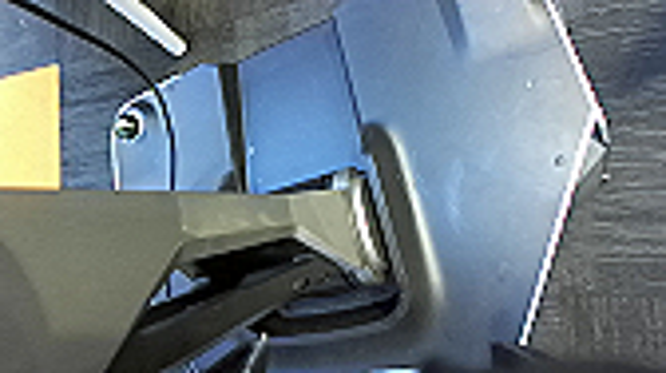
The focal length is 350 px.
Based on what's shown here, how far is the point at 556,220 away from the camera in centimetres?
34.1

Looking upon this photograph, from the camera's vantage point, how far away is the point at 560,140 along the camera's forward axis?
1.152ft

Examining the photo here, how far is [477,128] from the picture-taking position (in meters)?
0.382

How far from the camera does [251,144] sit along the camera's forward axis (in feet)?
1.701

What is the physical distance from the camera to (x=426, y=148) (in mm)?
398

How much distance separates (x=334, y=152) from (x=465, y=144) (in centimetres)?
16.4

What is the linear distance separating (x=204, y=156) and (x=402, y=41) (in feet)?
1.041

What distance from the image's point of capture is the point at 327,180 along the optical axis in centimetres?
37.4

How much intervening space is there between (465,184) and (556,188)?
0.085 meters

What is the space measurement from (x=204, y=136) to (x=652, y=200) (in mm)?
702

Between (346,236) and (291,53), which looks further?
(291,53)

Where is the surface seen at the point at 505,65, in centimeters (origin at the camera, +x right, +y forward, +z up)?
(20.0, 37.9, 13.7)

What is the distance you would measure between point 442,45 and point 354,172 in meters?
0.188

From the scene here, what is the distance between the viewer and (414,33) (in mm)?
418

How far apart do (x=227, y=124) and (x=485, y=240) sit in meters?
0.375

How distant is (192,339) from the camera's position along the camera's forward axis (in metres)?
0.159

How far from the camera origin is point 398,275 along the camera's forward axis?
1.213ft

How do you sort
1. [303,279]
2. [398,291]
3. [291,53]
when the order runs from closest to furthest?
[303,279], [398,291], [291,53]

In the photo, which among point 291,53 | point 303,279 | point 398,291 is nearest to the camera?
point 303,279

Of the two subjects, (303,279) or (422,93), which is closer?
(303,279)

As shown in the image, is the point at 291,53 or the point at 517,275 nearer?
the point at 517,275

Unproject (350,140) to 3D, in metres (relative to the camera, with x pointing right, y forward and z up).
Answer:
(0.036, 0.460, 0.065)

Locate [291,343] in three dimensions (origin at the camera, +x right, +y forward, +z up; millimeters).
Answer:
(-38, 405, -180)
